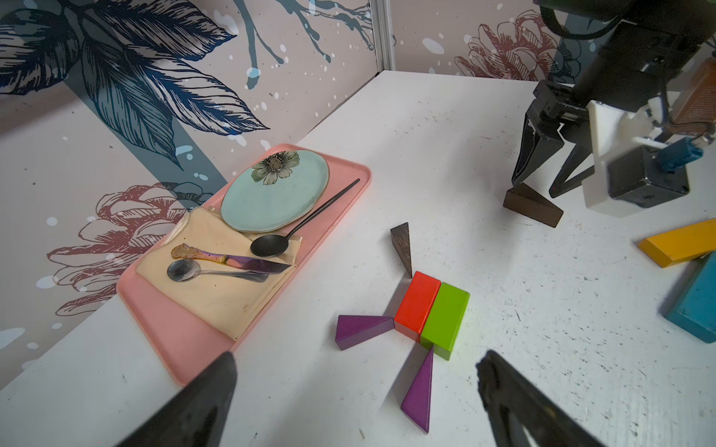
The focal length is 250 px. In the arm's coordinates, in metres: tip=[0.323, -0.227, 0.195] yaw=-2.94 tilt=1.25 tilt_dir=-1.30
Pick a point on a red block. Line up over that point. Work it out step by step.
Red block: at (416, 304)
Where the gripper would land: (401, 429)
Gap right in the image: about 0.031 m
Gap up in the image: about 0.092 m
Image right, in the arm's axes = (cos(yaw), sin(yaw)) = (cos(-2.94), sin(-2.94)) = (-0.980, -0.200)
Image up, in the arm's axes = (-sin(yaw), cos(yaw)) = (0.200, -0.980)
Move = gap right * image right + gap up * image up = 0.031 * (-0.980, -0.200) + 0.092 * (0.200, -0.980) = (-0.012, -0.096) m
Target = tip + move = (0.323, -0.227) + (-0.012, -0.096) = (0.311, -0.323) m
Length of the move = sqrt((-0.012)^2 + (-0.096)^2) = 0.097 m
Lined up already (within 0.02 m)? 0.097 >= 0.02, so no
